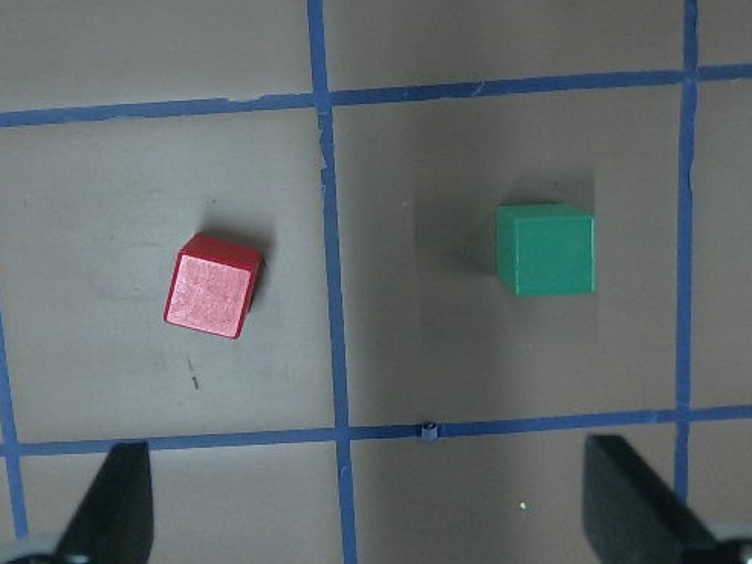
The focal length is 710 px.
> What's the red block's width in centimetres?
From the image, the width of the red block is estimated at 5.0 centimetres.
> Report the depth value at the red block. In centimetres, please.
The range from the camera to the red block is 44.3 centimetres.
